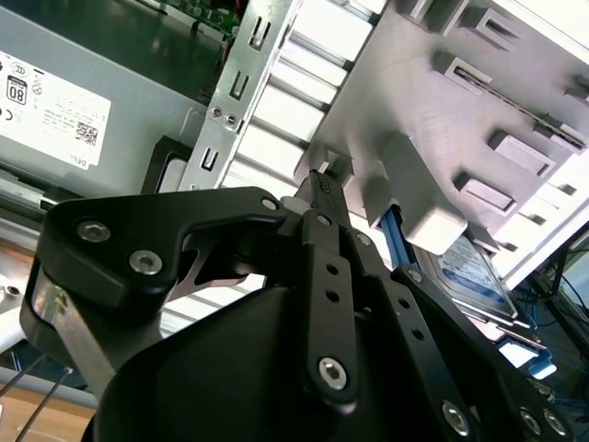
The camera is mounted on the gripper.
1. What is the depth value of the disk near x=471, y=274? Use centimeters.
28.5
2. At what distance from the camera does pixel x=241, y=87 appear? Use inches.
6.0
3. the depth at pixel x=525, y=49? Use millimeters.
287
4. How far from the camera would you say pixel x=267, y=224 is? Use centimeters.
10.9
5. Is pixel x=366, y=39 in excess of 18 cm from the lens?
Yes
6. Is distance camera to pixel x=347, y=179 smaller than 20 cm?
No
